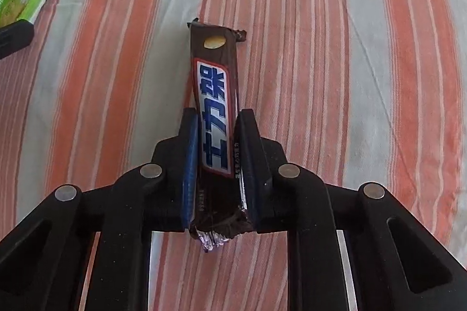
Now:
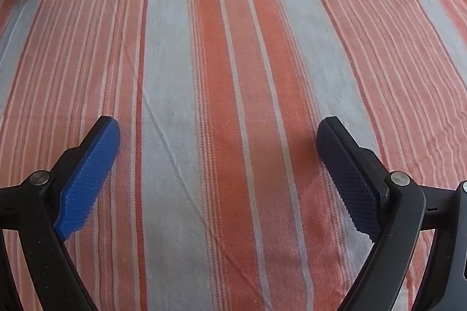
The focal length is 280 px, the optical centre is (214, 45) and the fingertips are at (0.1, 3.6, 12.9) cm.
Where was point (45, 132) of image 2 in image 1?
[256, 39]
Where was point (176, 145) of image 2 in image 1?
[375, 60]
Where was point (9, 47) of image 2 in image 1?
out of view
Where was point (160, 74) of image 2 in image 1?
out of view
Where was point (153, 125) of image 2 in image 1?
[358, 42]
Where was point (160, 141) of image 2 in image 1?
[363, 55]
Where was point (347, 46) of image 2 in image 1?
out of view
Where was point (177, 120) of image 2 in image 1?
[375, 40]
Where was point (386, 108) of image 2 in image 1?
out of view
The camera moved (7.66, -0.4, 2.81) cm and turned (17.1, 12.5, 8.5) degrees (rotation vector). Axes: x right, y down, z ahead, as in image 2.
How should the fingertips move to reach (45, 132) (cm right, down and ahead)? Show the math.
Match in image 1: (256, 39)
Lens distortion: too large to triangulate
Estimated depth ≈ 11.6 cm
Right of the camera ≈ -8.4 cm
Down from the camera ≈ 4.3 cm
From the fingertips = (right, down, depth) - fingertips = (-8.4, 4.3, 11.6) - (0.1, 3.6, 12.9) = (-8.5, 0.7, -1.3) cm
Between the fingers? no
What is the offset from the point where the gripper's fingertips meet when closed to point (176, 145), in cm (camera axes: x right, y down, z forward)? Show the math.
Match in image 1: (375, 60)
Lens distortion: too large to triangulate
Estimated depth ≈ 11.4 cm
Right of the camera ≈ -1.6 cm
Down from the camera ≈ 4.3 cm
From the fingertips = (right, down, depth) - fingertips = (-1.6, 4.3, 11.4) - (0.1, 3.6, 12.9) = (-1.7, 0.7, -1.5) cm
Between the fingers? yes
